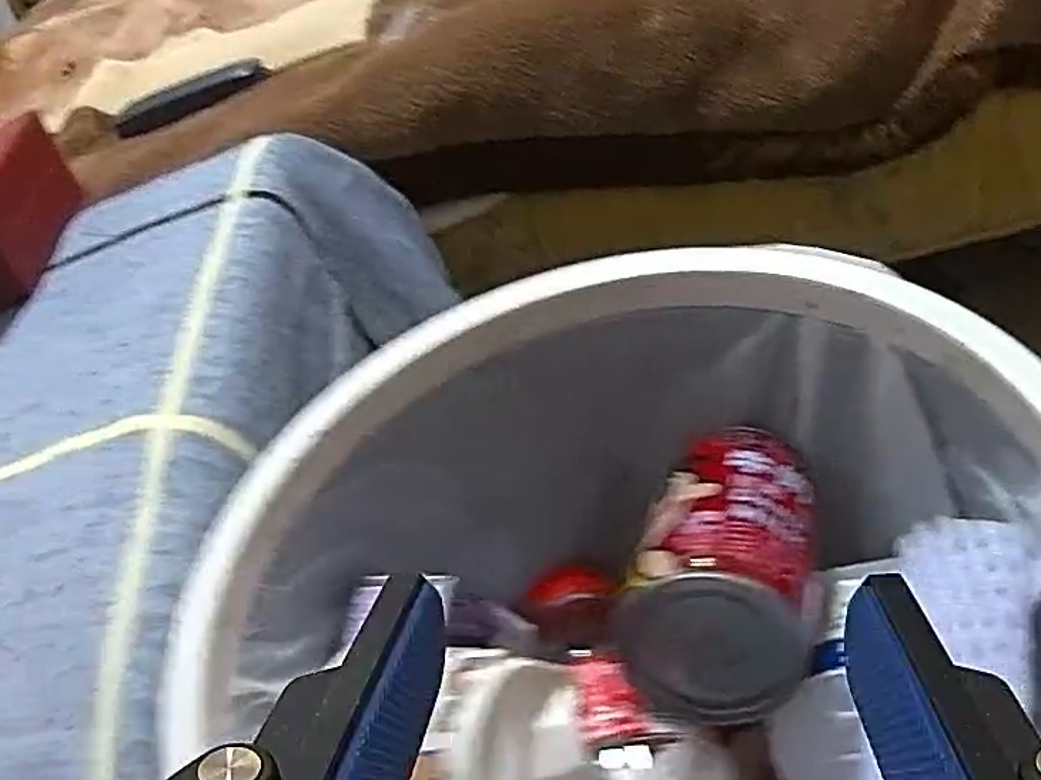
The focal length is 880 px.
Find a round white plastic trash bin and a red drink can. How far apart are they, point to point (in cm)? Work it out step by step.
Round white plastic trash bin: pixel (779, 280), depth ~ 25.5 cm
Red drink can: pixel (723, 569), depth ~ 20.8 cm
Difference across the image ~ 7.8 cm
Depth difference = 25.5 - 20.8 = 4.7 cm
Total distance = sqrt(difference across the image**2 + depth difference**2) = sqrt(7.8**2 + 4.7**2) = 9.1 cm
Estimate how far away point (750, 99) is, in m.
0.57
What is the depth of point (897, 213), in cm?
63.2
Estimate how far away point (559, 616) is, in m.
0.28
